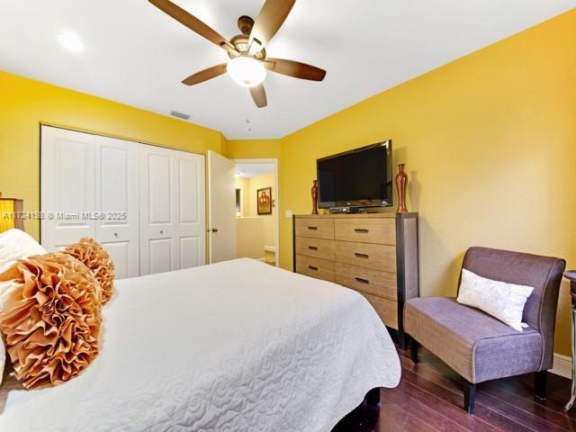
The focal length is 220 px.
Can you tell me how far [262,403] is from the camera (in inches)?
30.4

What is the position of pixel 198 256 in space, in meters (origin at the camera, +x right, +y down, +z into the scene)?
(-1.31, 0.60, 3.27)

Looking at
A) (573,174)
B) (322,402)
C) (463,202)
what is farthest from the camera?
(463,202)

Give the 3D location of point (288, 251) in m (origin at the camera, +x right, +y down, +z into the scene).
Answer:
(0.01, 0.60, 3.80)

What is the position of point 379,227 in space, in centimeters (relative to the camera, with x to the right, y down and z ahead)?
(85, 10, 207)

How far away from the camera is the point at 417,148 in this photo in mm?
2236

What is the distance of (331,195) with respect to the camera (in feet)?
9.01

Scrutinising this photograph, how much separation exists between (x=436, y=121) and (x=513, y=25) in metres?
0.72

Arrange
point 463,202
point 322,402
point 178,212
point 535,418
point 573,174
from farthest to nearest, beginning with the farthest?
point 178,212 → point 463,202 → point 573,174 → point 535,418 → point 322,402

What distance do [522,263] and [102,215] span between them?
12.6 ft

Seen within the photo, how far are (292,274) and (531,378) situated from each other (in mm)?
1813

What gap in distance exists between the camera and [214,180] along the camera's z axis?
128 inches

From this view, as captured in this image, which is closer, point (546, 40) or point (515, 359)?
point (515, 359)

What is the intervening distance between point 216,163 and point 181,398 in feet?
10.1

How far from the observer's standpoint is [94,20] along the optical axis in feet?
4.96

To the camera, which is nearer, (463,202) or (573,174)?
(573,174)

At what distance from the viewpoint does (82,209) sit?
7.97 feet

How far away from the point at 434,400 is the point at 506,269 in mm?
1005

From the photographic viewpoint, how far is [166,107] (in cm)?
277

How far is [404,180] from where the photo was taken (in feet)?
7.03

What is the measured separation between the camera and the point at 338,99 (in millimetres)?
2637

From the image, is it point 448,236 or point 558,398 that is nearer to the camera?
point 558,398

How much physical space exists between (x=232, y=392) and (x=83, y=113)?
317 cm
